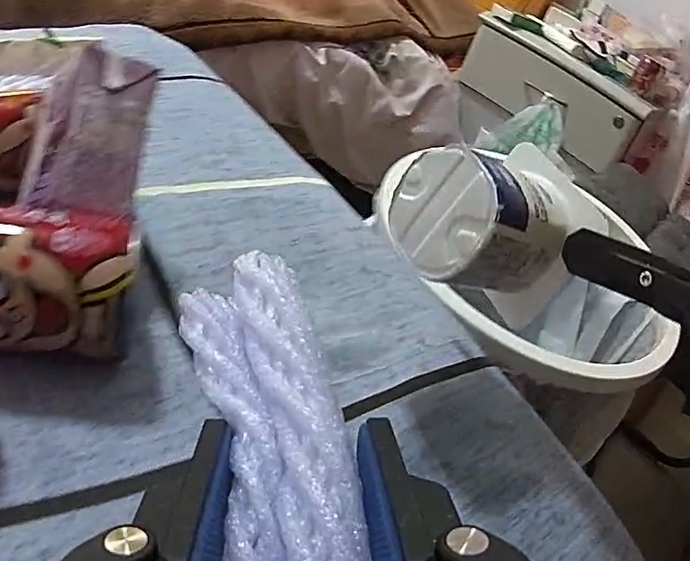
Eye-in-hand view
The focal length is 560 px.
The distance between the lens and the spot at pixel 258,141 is 37 centimeters.
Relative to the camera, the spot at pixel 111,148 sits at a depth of 20 centimeters.
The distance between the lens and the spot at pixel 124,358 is 20 centimeters.
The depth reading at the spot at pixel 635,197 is 82 centimeters.
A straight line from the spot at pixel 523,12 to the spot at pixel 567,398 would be 132 centimeters long.
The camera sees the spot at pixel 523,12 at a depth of 132 centimeters.
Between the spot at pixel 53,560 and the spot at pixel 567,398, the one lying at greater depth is the spot at pixel 567,398.
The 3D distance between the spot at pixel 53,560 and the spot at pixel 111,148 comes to 15 centimeters.
